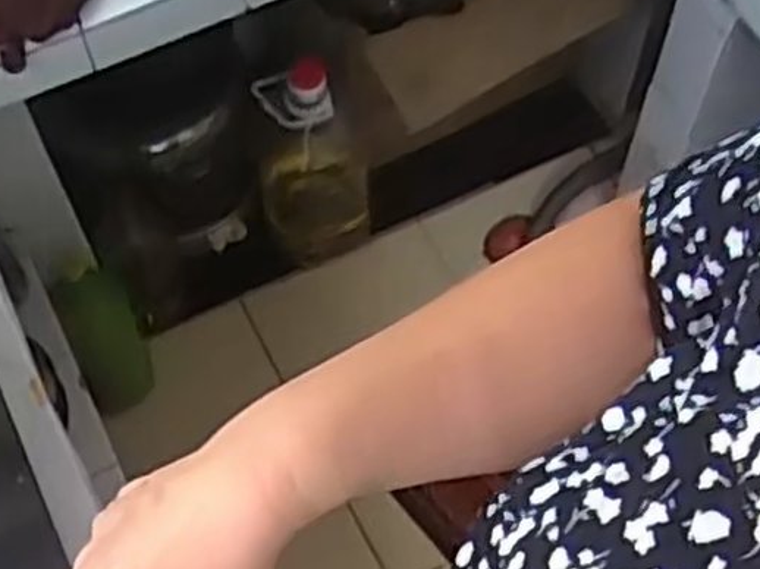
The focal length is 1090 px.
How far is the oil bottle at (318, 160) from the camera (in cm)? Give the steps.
Edges: (268, 75), (342, 253)
Actual size ≈ 26.5 cm
Apparent size = sqrt((342 - 268)^2 + (253 - 75)^2) = 193 px
Depth = focal length * actual size / apparent size = 1090 * 26.5 / 193 = 149.7 cm
